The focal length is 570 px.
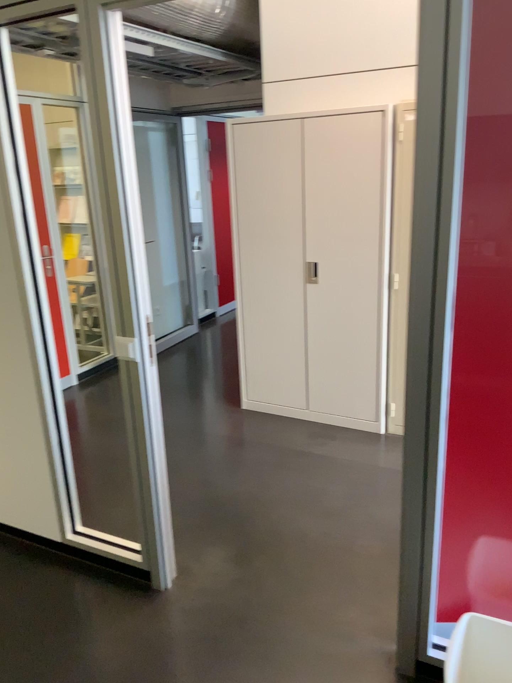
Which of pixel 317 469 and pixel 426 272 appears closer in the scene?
pixel 426 272

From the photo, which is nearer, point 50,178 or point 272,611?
point 272,611

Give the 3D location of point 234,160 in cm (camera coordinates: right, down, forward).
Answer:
(-13, -112, 349)

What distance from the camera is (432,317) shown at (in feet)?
4.93

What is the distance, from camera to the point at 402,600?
1.79 m

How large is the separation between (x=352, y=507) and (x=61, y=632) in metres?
1.38

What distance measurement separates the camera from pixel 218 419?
3.81 m

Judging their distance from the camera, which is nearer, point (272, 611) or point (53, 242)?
point (272, 611)

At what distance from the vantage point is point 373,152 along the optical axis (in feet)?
10.0

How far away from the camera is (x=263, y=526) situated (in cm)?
265

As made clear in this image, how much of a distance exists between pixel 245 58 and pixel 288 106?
65 cm

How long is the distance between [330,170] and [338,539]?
6.45ft

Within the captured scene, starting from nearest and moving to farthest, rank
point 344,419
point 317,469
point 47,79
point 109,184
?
point 109,184
point 317,469
point 344,419
point 47,79

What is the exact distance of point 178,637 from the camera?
204 cm

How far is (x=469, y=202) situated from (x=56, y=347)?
330 centimetres

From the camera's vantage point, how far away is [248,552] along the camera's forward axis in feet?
8.13

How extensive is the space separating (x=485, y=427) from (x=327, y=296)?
176 cm

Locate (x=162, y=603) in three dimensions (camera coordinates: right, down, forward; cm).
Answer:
(-36, 102, 221)

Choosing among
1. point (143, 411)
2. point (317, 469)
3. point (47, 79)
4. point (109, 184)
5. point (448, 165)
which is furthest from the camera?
point (47, 79)

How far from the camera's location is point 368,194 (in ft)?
10.3

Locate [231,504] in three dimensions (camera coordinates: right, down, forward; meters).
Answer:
(-0.12, 0.81, 2.83)

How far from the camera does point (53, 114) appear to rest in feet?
13.5

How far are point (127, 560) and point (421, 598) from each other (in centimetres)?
121
